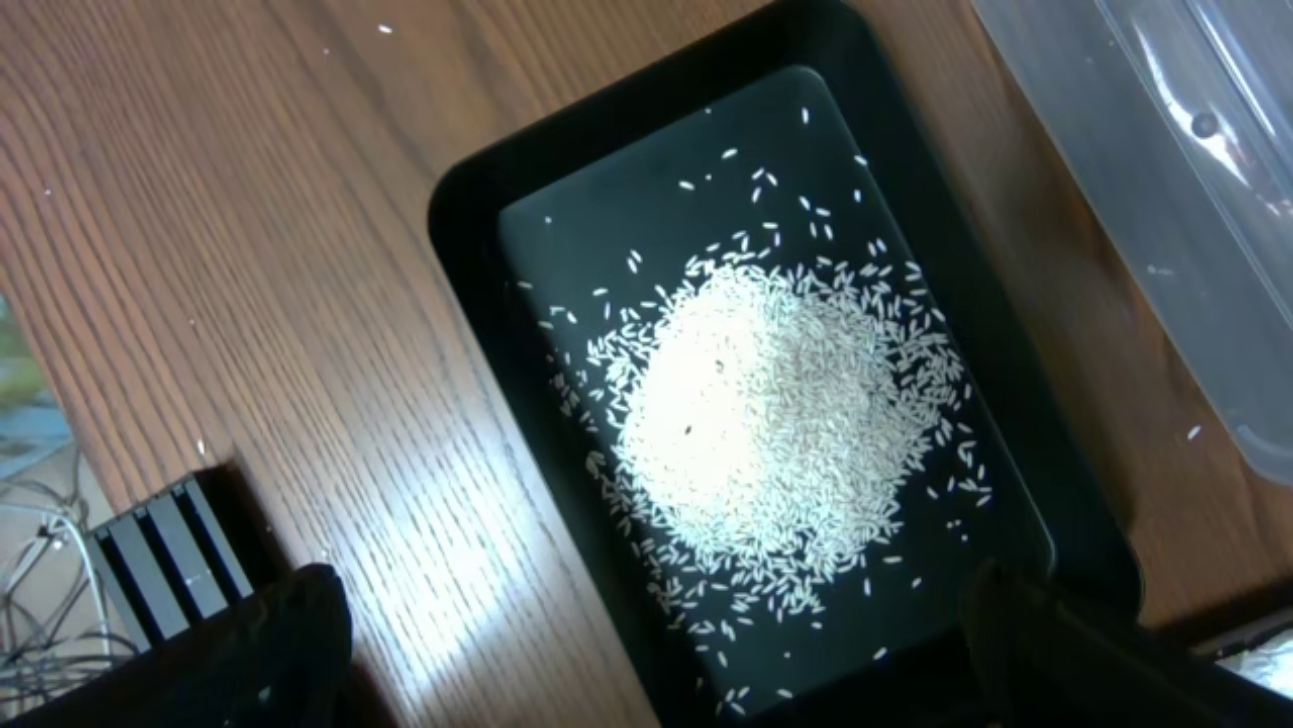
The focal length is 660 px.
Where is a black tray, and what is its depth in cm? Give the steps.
Position in the image: (562, 199)
Edges: (562, 512), (1003, 297)
Size in pixels = √((1003 - 562)² + (512 - 297)²) = 491 px
True size ≈ 19.8 cm
Depth = focal length · true size / size in pixels = 660 · 19.8 / 491 = 26.6 cm
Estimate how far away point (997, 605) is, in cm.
8.4
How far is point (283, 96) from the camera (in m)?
0.298
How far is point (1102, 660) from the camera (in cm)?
6.4
